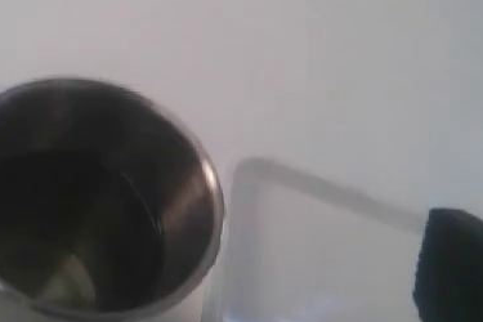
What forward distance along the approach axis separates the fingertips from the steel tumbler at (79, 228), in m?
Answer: Close to 0.12 meters.
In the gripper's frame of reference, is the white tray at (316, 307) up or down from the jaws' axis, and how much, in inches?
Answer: In the end effector's frame, the vertical correction needed to align with the white tray at (316, 307) is 6 inches down.
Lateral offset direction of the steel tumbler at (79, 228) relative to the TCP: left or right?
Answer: Left, judging by the image.
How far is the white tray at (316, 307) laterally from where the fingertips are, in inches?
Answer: About 3 inches to the right.
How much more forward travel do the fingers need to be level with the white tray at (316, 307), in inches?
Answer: Roughly 7 inches ahead of the tips.
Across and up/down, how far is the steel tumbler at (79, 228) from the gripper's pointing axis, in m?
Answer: Move the gripper 0.03 meters to the left and 0.08 meters down.
